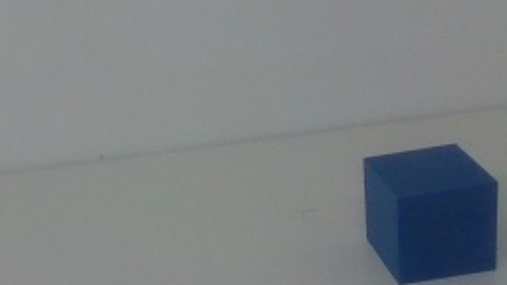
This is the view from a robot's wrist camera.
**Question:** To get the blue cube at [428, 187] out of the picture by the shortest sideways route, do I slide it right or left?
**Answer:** Right.

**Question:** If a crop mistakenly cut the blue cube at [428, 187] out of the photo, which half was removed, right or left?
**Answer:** Right.

